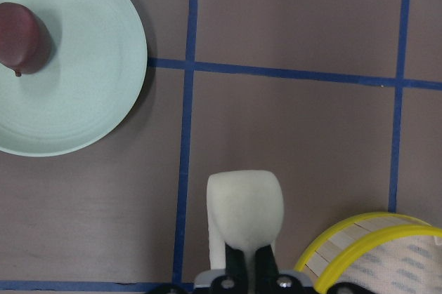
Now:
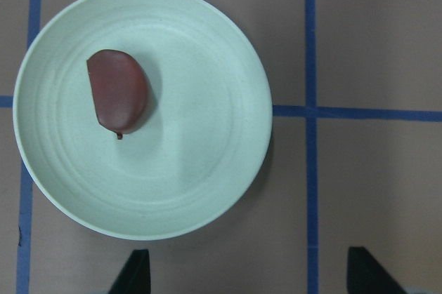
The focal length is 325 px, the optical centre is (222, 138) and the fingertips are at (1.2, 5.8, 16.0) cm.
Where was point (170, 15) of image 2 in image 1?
out of view
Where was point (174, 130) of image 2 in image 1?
[70, 73]
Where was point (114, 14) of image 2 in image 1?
out of view
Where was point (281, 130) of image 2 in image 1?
[163, 79]
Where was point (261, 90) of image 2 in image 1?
[141, 43]
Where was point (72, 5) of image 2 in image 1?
out of view
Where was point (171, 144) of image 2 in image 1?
[67, 85]
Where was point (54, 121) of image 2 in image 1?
out of view
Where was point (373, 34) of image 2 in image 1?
[248, 3]
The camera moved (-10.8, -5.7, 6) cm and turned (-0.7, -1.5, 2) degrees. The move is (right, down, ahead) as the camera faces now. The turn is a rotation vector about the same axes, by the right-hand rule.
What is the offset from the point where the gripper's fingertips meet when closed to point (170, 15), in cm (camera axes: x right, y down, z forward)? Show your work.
Match in image 1: out of view, so can't triangulate
Estimated depth ≈ 27.2 cm
Right of the camera = (x − centre x) × depth / focal length = (170 − 222) × 27.2 / 325 = -4.4 cm
Down from the camera = (y − centre y) × depth / focal length = (15 − 138) × 27.2 / 325 = -10.3 cm
From the fingertips = (right, down, depth) − fingertips = (-4.4, -10.3, 27.2) − (1.2, 5.8, 16.0) = (-5.6, -16.1, 11.2) cm
Between the fingers? no
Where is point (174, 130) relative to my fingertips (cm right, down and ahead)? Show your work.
Match in image 1: (70, 73)
Lens distortion: small
Without the rotation = (70, 73) rotated by (0.7, 1.5, -2) degrees = (78, 75)
Parallax in x = 78 − 174 = -96 px
Pixels from centre = 78 − 222 = -144 px
Depth = (focal length × move right − pixels from centre × move ahead) / parallax = (325 × (-10.8) − (-144) × 6) / (-96) = (-3510 − (-864)) / (-96) = -2646 / (-96) = 27.6 cm
Right of the camera = (x − centre x) × depth / focal length = (174 − 222) × 27.6 / 325 = -4.1 cm
Down from the camera = (y − centre y) × depth / focal length = (130 − 138) × 27.6 / 325 = -0.7 cm
From the fingertips = (right, down, depth) − fingertips = (-4.1, -0.7, 27.6) − (1.2, 5.8, 16.0) = (-5.3, -6.5, 11.6) cm
Between the fingers? no
